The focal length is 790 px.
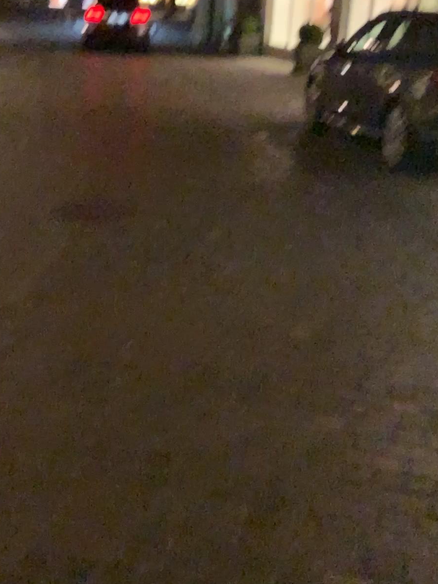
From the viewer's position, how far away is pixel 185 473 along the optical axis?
2.42 metres

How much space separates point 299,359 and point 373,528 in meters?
1.17

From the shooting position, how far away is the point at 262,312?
382 centimetres

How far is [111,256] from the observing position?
177 inches

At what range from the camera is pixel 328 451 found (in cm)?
264

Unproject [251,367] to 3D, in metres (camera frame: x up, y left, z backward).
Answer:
(-0.31, -0.13, -3.22)

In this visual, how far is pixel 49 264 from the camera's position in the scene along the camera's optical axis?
4.33m

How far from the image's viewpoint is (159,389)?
297 centimetres

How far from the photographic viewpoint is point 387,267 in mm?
4696

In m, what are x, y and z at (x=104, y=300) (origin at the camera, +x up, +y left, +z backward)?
(-0.04, 0.56, -3.83)

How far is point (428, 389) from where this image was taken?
126 inches

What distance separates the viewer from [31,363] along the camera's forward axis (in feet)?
10.2

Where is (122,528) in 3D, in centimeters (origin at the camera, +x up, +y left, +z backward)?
(-65, 26, -213)
